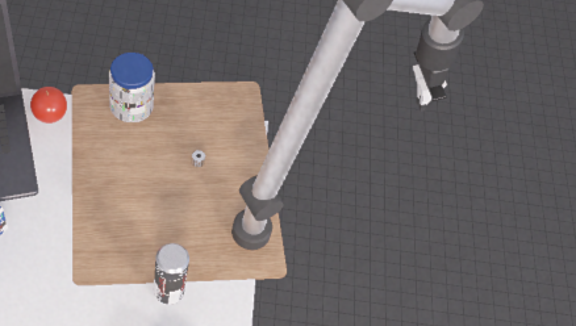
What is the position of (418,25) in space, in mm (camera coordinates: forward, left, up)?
(2878, -442, 470)

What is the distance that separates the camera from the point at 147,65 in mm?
1469

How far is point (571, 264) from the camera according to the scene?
2454mm

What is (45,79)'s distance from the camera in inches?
98.26

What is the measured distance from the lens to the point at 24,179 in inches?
55.76

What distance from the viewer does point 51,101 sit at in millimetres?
1458

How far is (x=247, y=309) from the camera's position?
4.497 ft

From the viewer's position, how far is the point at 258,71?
2.654 metres

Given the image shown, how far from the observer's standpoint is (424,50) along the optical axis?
1.188 metres

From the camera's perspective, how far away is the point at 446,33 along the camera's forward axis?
114.2cm
